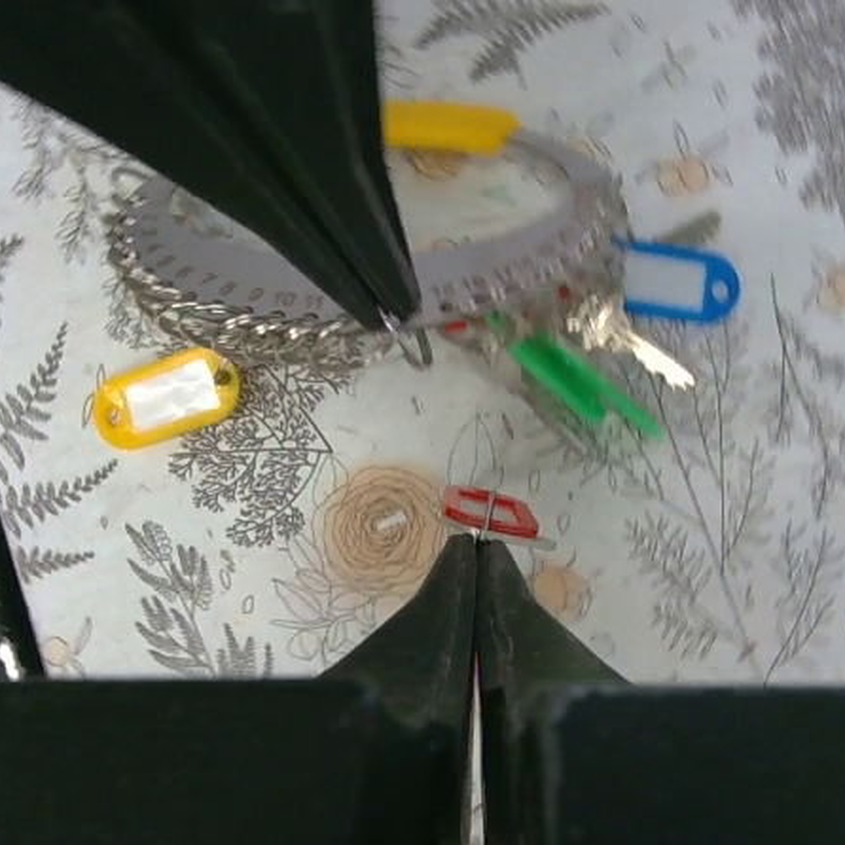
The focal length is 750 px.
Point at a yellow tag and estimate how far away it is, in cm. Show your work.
Position in the image: (182, 393)
Edge pixels: (95, 423), (237, 374)
Size in the image = √((237 - 95)² + (423 - 374)²) = 150 px
Real size ≈ 4.4 cm
Depth = focal length × real size / size in the image = 750 × 4.4 / 150 = 22.0 cm
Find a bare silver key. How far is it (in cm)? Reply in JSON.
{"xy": [599, 321], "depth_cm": 20.3}
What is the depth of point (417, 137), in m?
0.216
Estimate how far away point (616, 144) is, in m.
0.228
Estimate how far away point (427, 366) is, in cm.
22.4
